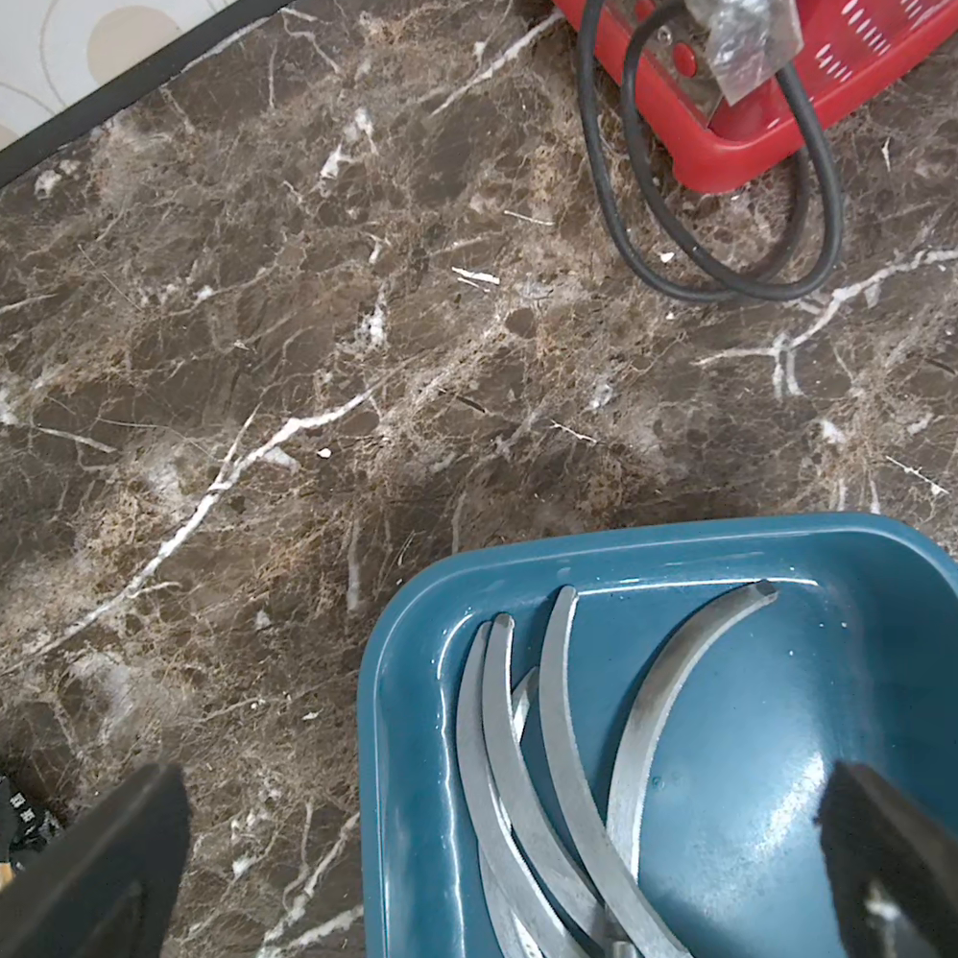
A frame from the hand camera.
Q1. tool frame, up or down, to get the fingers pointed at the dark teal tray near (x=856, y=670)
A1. down

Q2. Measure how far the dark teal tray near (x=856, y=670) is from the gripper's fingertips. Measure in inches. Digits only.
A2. 11.0

